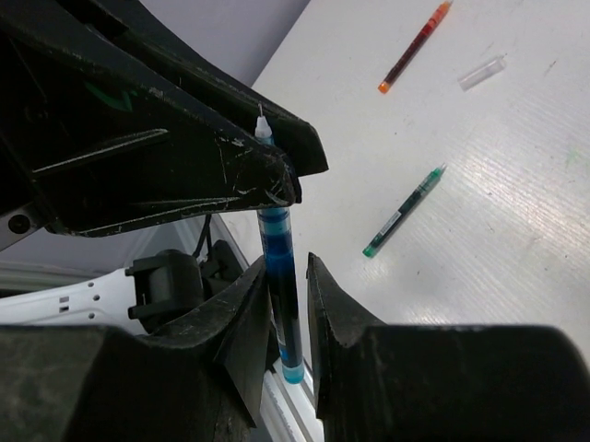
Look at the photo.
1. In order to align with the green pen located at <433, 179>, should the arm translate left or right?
right
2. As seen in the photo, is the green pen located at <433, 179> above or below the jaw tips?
above
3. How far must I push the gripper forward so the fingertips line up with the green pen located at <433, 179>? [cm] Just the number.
18.4
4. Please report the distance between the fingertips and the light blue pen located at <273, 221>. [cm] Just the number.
4.1
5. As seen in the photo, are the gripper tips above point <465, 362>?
yes
